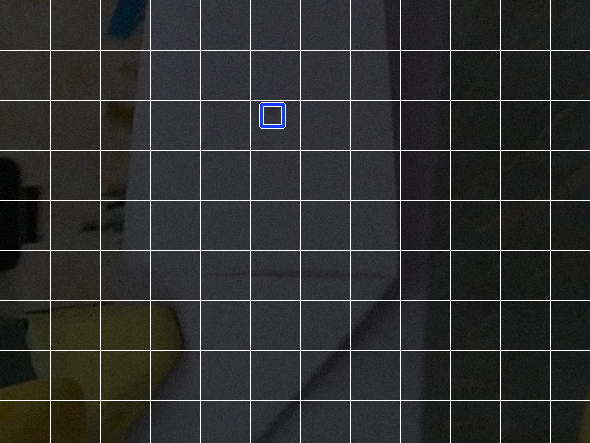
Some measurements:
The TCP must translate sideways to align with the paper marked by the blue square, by 1.6 cm left.
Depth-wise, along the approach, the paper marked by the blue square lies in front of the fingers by 10.4 cm.
